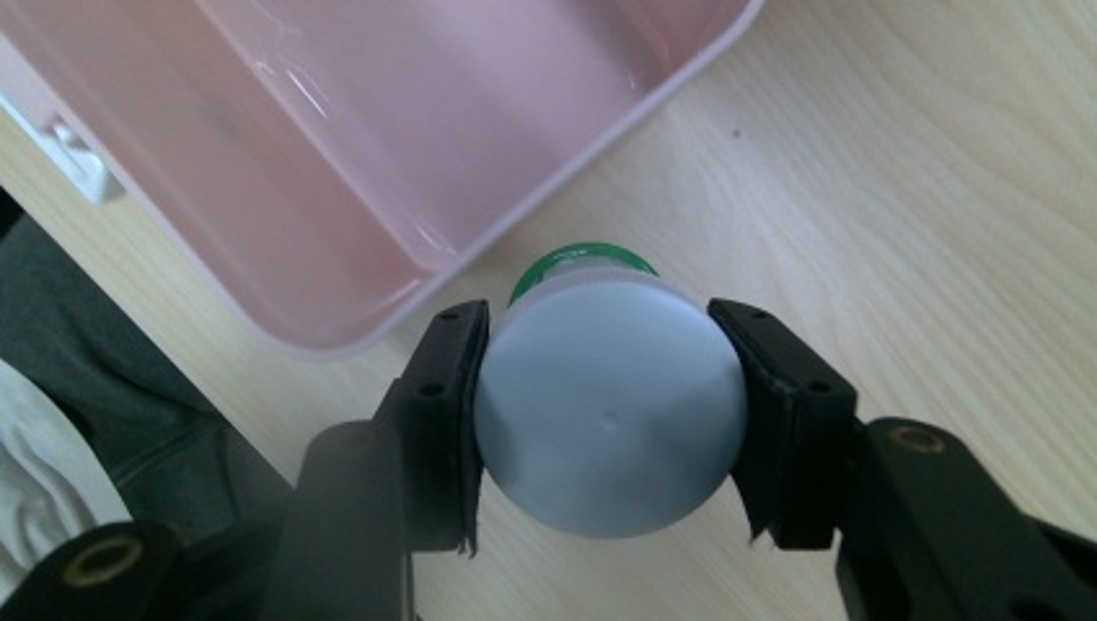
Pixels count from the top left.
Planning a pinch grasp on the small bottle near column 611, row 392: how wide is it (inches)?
1.6
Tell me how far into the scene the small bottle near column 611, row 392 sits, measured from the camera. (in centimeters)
8.1
